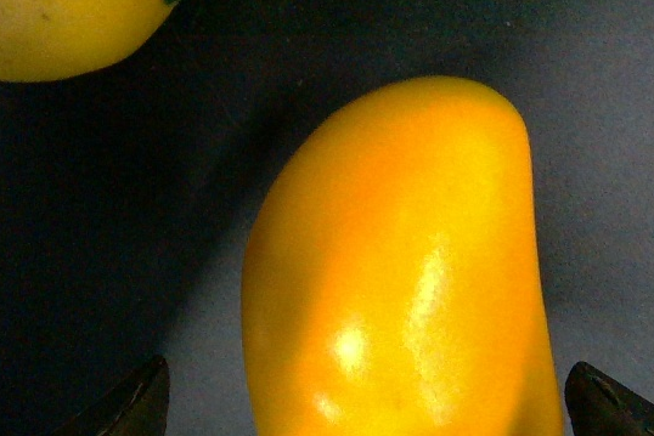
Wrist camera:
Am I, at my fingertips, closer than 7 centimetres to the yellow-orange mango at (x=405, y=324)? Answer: Yes
